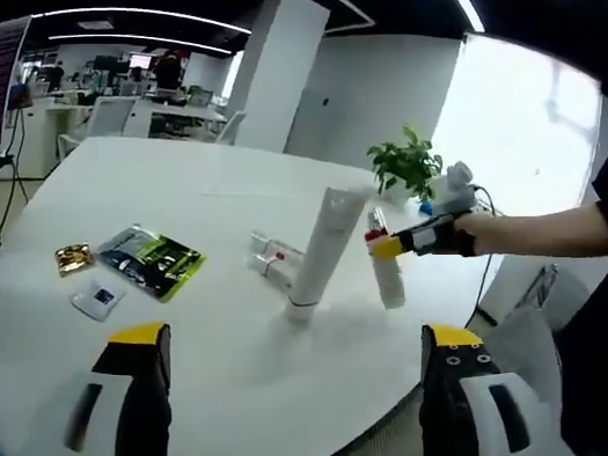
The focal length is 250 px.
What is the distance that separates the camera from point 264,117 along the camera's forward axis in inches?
112.95

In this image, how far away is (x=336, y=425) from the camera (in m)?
0.196

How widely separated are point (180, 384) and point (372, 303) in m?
0.329

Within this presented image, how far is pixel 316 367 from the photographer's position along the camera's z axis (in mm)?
263

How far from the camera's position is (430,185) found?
1.132 ft

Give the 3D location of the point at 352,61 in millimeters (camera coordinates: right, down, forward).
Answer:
(756, -2499, 3047)

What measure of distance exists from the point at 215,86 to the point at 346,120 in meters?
4.013

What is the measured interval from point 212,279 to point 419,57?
328.1 cm

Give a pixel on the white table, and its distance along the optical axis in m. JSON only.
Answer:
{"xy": [96, 183], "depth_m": 0.435}

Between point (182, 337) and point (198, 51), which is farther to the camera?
point (198, 51)

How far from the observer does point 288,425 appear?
18.6cm

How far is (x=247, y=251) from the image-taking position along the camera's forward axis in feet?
1.415

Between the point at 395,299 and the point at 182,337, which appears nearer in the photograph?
the point at 182,337

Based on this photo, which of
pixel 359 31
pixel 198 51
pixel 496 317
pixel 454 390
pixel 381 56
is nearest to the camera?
pixel 454 390

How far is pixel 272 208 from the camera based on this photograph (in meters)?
0.626

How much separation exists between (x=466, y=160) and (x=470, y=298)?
213.0 centimetres

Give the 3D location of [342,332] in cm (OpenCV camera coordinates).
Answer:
(5.5, 15.0, 32.7)

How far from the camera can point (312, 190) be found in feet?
2.889
